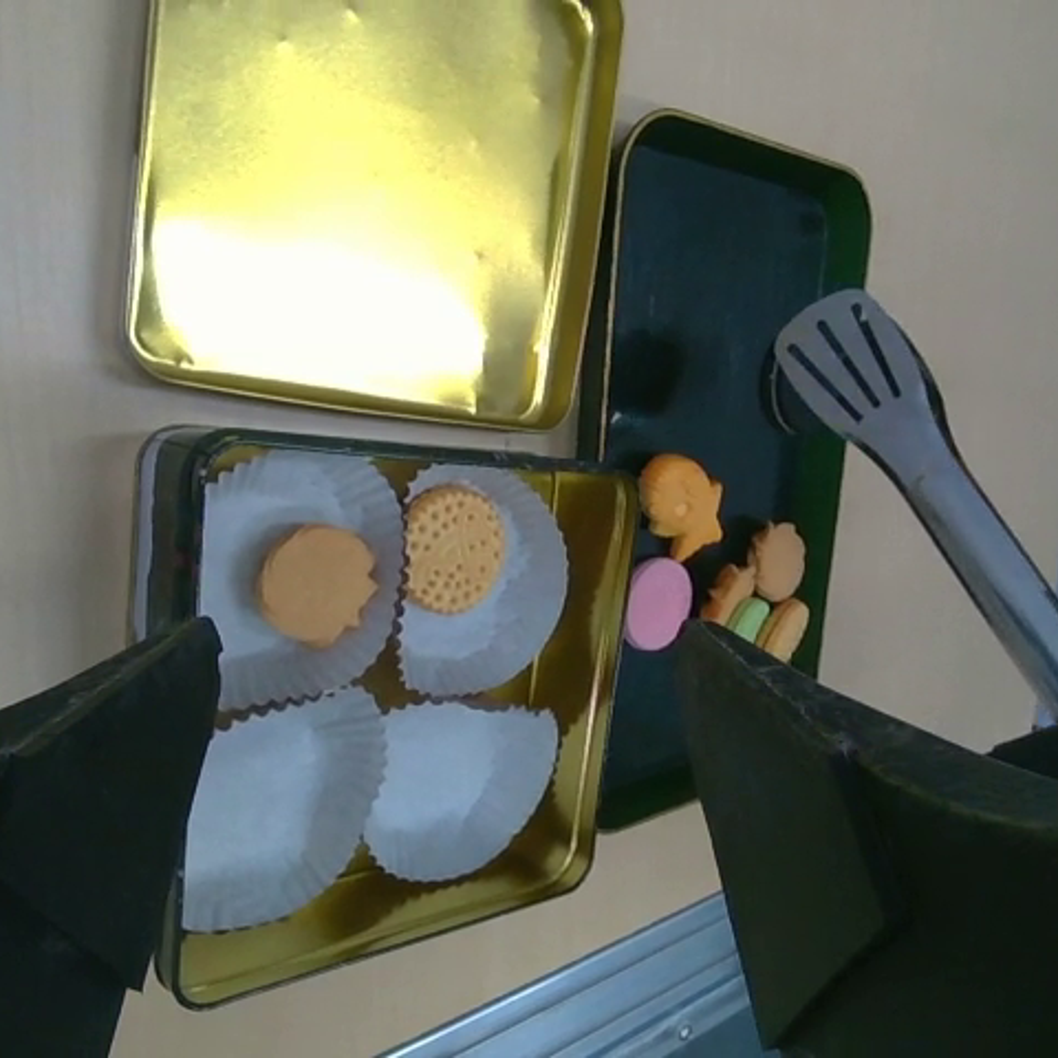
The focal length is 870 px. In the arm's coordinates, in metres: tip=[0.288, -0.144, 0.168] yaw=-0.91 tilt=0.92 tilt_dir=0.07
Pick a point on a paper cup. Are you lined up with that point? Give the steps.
Paper cup: pixel (289, 781)
Spot straight below the gripper: (173, 527)
Offset right in the image ≈ 0.032 m
Offset up in the image ≈ -0.094 m
Image right, in the arm's axes = (cos(yaw), sin(yaw)) = (cos(-0.91), sin(-0.91)) = (0.614, -0.790)
Image up, in the arm's axes = (-sin(yaw), cos(yaw)) = (0.790, 0.614)
Move = offset right × image right + offset up × image up = 0.032 × (0.614, -0.790) + (-0.094) × (0.790, 0.614) = (-0.055, -0.083) m
New position = tip + move = (0.288, -0.144) + (-0.055, -0.083) = (0.233, -0.227) m
Distance to move = √((-0.055)² + (-0.083)²) = 0.100 m
Lined up (within 0.02 m)? 0.100 ≥ 0.02, so no
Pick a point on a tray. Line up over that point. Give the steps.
Tray: pixel (730, 230)
Spot straight below the gripper: (173, 527)
Offset right in the image ≈ 0.266 m
Offset up in the image ≈ 0.117 m
Image right, in the arm's axes = (cos(yaw), sin(yaw)) = (cos(-0.91), sin(-0.91)) = (0.614, -0.790)
Image up, in the arm's axes = (-sin(yaw), cos(yaw)) = (0.790, 0.614)
Move = offset right × image right + offset up × image up = 0.266 × (0.614, -0.790) + 0.117 × (0.790, 0.614) = (0.256, -0.138) m
New position = tip + move = (0.288, -0.144) + (0.256, -0.138) = (0.544, -0.282) m
Distance to move = √(0.256² + (-0.138)²) = 0.291 m
Lined up before the move (within 0.02 m)? 0.291 ≥ 0.02, so no
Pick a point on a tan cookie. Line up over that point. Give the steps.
Tan cookie: pixel (452, 519)
Spot straight below the gripper: (173, 527)
Offset right in the image ≈ 0.098 m
Offset up in the image ≈ -0.004 m
Image right, in the arm's axes = (cos(yaw), sin(yaw)) = (cos(-0.91), sin(-0.91)) = (0.614, -0.790)
Image up, in the arm's axes = (-sin(yaw), cos(yaw)) = (0.790, 0.614)
Move = offset right × image right + offset up × image up = 0.098 × (0.614, -0.790) + (-0.004) × (0.790, 0.614) = (0.057, -0.080) m
New position = tip + move = (0.288, -0.144) + (0.057, -0.080) = (0.345, -0.224) m
Distance to move = √(0.057² + (-0.080)²) = 0.098 m
Lined up before the move (within 0.02 m)? 0.098 ≥ 0.02, so no
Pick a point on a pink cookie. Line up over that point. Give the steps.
Pink cookie: pixel (662, 594)
Spot straight below the gripper: (173, 527)
Offset right in the image ≈ 0.221 m
Offset up in the image ≈ -0.051 m
Image right, in the arm's axes = (cos(yaw), sin(yaw)) = (cos(-0.91), sin(-0.91)) = (0.614, -0.790)
Image up, in the arm's axes = (-sin(yaw), cos(yaw)) = (0.790, 0.614)
Move = offset right × image right + offset up × image up = 0.221 × (0.614, -0.790) + (-0.051) × (0.790, 0.614) = (0.095, -0.206) m
New position = tip + move = (0.288, -0.144) + (0.095, -0.206) = (0.383, -0.350) m
Distance to move = √(0.095² + (-0.206)²) = 0.227 m
Lined up before the move (within 0.02 m)? 0.227 ≥ 0.02, so no
